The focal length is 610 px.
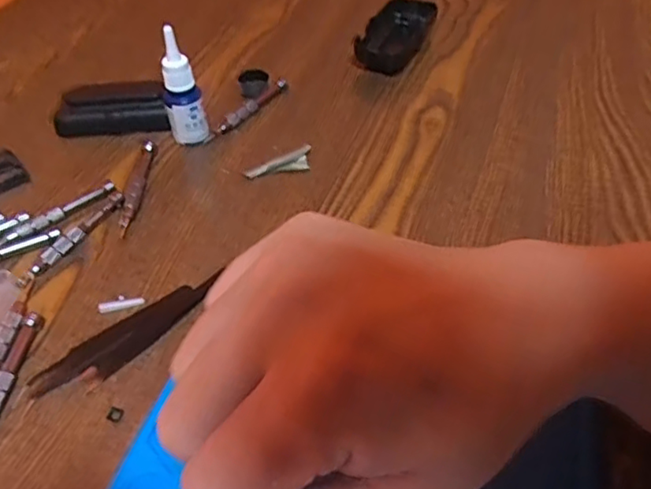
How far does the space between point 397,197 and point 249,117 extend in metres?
0.162

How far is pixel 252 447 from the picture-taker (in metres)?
0.145

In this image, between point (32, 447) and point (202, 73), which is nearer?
point (32, 447)

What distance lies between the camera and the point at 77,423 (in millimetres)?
333

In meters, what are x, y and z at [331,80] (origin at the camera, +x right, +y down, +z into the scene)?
(0.006, -0.155, 0.575)

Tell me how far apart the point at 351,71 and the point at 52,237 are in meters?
0.307

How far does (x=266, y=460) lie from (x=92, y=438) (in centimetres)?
22.0

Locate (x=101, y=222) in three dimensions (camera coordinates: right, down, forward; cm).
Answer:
(-16.0, -1.6, 43.7)

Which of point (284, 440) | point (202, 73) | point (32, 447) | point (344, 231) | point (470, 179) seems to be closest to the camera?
point (284, 440)

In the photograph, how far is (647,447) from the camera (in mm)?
306

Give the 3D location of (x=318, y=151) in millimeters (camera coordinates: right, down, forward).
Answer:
(-5, -75, 492)

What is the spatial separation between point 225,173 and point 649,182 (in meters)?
0.322

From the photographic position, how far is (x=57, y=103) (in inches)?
20.94

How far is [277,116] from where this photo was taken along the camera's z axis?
1.759ft

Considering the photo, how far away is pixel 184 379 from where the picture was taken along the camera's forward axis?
17.2cm

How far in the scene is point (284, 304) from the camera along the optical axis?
0.160 meters

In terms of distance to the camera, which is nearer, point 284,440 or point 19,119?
point 284,440

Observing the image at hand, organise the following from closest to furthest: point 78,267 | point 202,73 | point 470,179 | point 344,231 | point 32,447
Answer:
point 344,231 < point 32,447 < point 78,267 < point 470,179 < point 202,73

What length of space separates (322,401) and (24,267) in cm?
33.4

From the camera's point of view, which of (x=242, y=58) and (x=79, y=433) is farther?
(x=242, y=58)

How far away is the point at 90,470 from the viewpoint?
0.315 m

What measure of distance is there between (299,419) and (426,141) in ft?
1.273

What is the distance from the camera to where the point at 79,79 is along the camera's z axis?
58.1 cm
